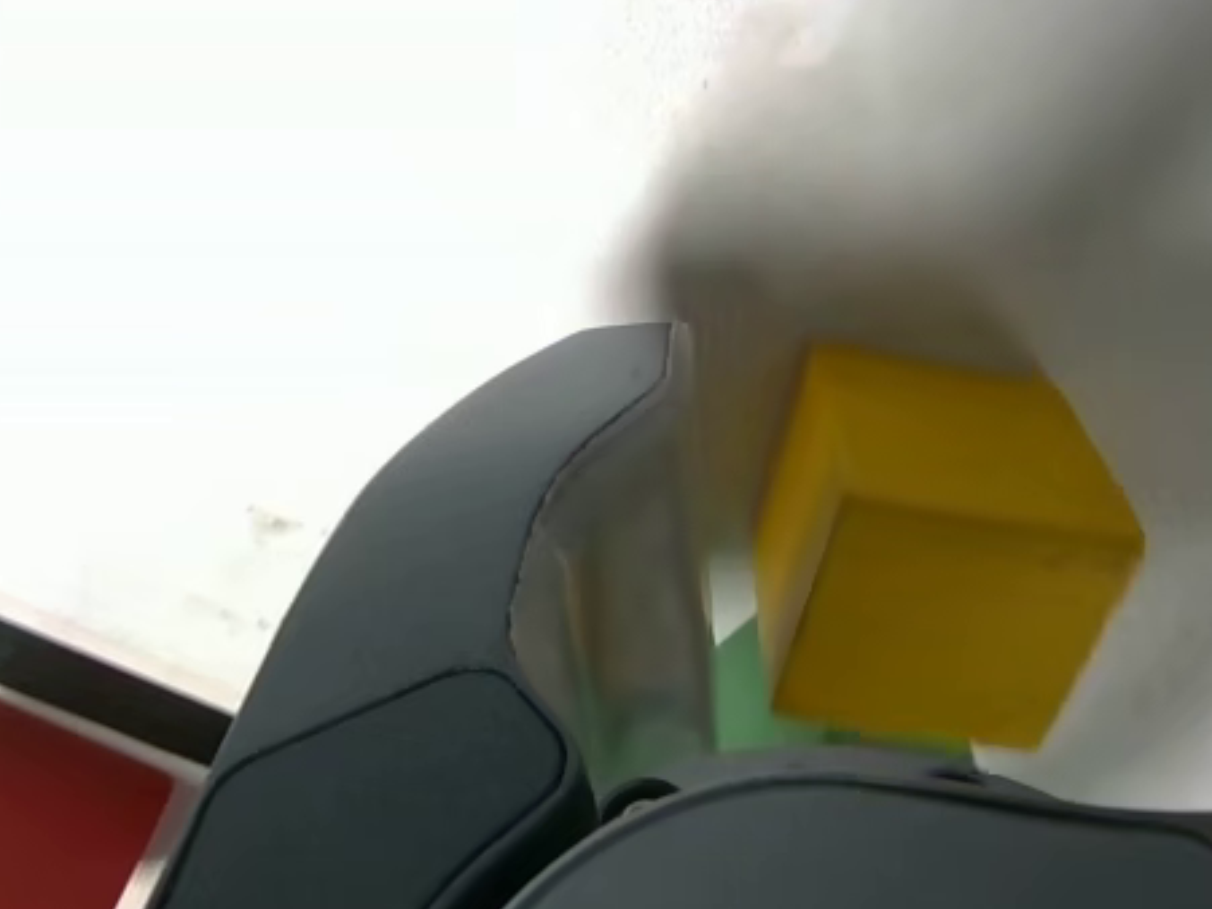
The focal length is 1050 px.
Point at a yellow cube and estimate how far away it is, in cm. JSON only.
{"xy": [944, 547], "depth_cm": 13.0}
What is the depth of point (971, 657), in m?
0.14
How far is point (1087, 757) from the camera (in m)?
0.21
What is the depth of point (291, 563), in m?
0.18
